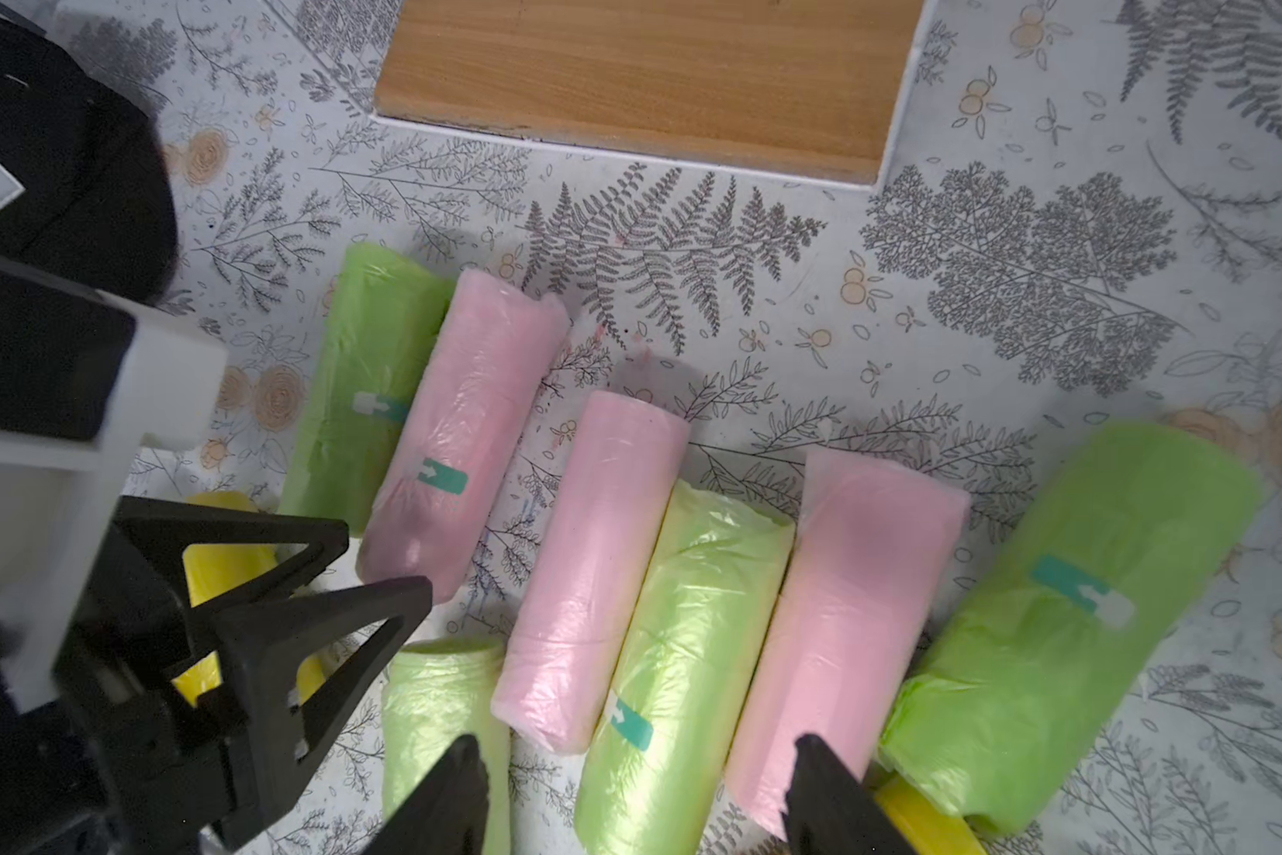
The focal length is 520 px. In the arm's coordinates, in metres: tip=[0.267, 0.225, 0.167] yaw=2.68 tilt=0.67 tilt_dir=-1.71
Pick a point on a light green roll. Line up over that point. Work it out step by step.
Light green roll: pixel (685, 669)
Going straight down, the gripper lands at: (708, 659)
Offset right in the image ≈ -0.009 m
Offset up in the image ≈ -0.004 m
Image right, in the arm's axes = (cos(yaw), sin(yaw)) = (cos(2.68), sin(2.68)) = (-0.895, 0.445)
Image up, in the arm's axes = (-sin(yaw), cos(yaw)) = (-0.445, -0.895)
Move = offset right × image right + offset up × image up = -0.009 × (-0.895, 0.445) + (-0.004) × (-0.445, -0.895) = (0.010, 0.000) m
Goal = tip + move = (0.267, 0.225) + (0.010, 0.000) = (0.277, 0.225) m
Distance to move = √(0.010² + 0.000²) = 0.010 m
Lined up before the move (within 0.02 m)? 0.010 < 0.02, so yes
